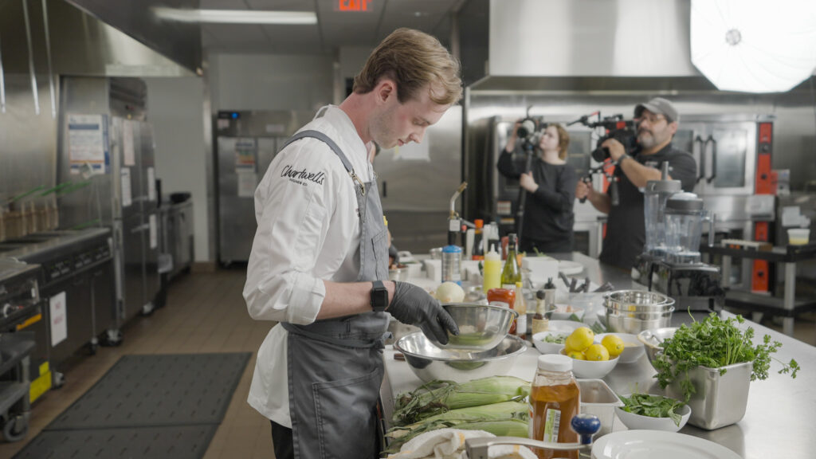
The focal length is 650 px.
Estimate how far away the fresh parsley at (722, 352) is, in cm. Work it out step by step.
Edge pixels: (660, 386), (793, 358)
True size ≈ 30.1 cm
Size in the image = √((793 - 660)² + (386 - 358)²) = 136 px
Distance = focal length × true size / size in the image = 650 × 30.1 / 136 = 143.9 cm
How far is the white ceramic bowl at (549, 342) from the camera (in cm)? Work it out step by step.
Edge pixels: (532, 336), (569, 334)
True size ≈ 10.4 cm
Size in the image = √((569 - 532)² + (336 - 334)²) = 37 px
Distance = focal length × true size / size in the image = 650 × 10.4 / 37 = 182.7 cm
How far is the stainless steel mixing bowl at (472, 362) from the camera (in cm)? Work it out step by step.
Edge pixels: (394, 345), (525, 350)
True size ≈ 32.5 cm
Size in the image = √((525 - 394)² + (350 - 345)²) = 131 px
Distance = focal length × true size / size in the image = 650 × 32.5 / 131 = 161.3 cm
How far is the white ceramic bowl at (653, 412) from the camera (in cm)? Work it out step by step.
Edge pixels: (615, 410), (690, 414)
True size ≈ 15.0 cm
Size in the image = √((690 - 615)² + (414 - 410)²) = 75 px
Distance = focal length × true size / size in the image = 650 × 15.0 / 75 = 130.0 cm
